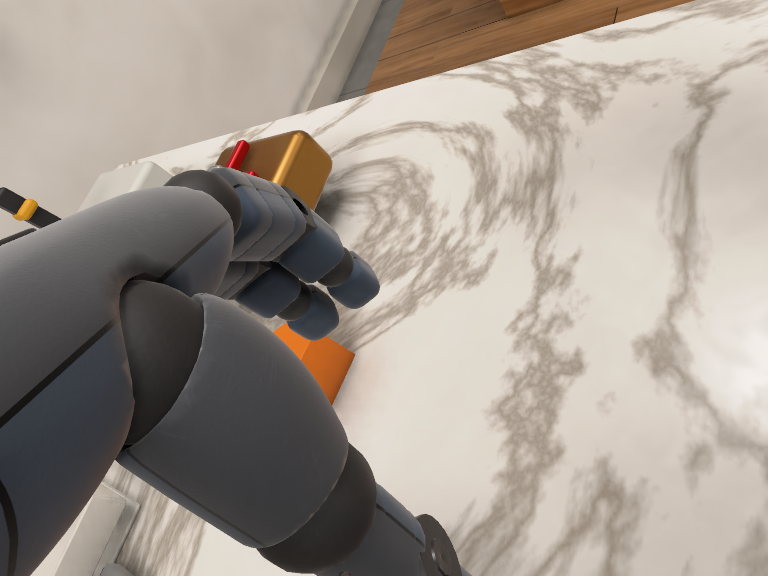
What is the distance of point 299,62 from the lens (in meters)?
2.294

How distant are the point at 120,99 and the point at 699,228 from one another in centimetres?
187.2

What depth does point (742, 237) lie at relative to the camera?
25.9 cm

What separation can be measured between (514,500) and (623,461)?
57mm

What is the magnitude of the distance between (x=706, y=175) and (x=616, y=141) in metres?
0.062

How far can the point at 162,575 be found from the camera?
37.8 centimetres

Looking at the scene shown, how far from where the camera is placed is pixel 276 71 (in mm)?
2199

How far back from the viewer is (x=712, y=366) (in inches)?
9.43

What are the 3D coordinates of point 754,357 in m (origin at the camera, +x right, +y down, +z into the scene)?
(0.166, 0.031, 0.232)

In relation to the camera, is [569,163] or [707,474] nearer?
[707,474]

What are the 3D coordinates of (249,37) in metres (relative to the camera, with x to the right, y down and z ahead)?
(-0.543, -1.011, 2.091)

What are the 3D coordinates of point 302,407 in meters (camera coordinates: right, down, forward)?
(-0.012, 0.018, 0.078)

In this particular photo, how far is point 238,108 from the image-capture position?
6.761 feet

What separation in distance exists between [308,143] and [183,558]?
0.329m

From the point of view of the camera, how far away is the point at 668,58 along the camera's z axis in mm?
337

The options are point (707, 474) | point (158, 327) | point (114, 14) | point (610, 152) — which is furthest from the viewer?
point (114, 14)

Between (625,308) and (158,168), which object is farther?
(158,168)

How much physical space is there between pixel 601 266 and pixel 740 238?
6.6cm

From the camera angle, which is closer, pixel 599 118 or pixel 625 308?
pixel 625 308

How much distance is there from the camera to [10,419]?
0.048 m

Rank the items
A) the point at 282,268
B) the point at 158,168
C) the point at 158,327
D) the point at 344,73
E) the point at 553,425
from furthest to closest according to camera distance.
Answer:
the point at 344,73
the point at 158,168
the point at 553,425
the point at 282,268
the point at 158,327

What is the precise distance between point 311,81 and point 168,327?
2468 millimetres

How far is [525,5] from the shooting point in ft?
5.938
